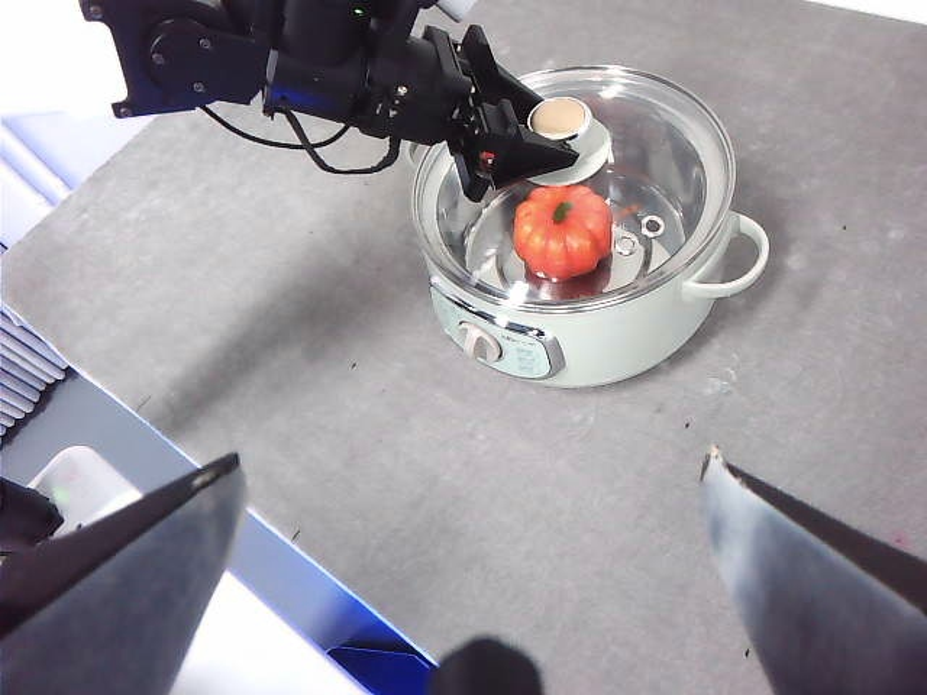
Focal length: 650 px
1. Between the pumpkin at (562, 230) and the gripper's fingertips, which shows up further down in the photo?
The gripper's fingertips
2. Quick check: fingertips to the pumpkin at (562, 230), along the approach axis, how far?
38.3 cm
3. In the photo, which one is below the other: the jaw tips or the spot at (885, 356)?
The jaw tips
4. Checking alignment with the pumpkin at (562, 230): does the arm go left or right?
Right
